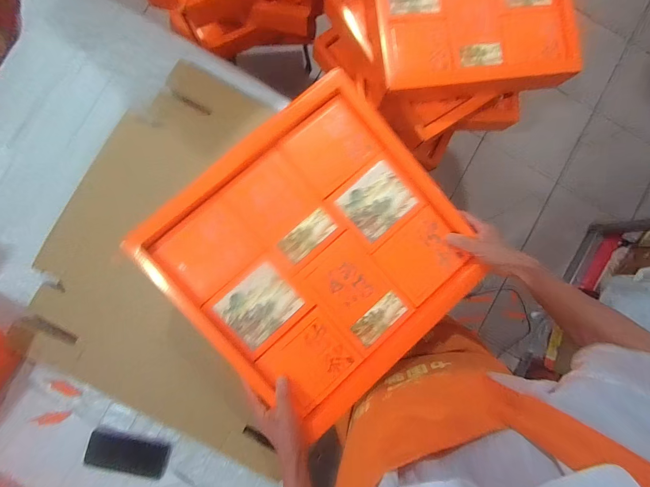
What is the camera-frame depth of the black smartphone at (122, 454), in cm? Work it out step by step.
Opposite edges: (87, 445), (167, 463)
Actual size parallel to the image plane ≈ 17.6 cm
Apparent size = √((167 − 87)² + (463 − 445)²) = 82 px
Focal length ≈ 300 px
Depth = focal length × actual size / apparent size = 300 × 17.6 / 82 = 64.4 cm
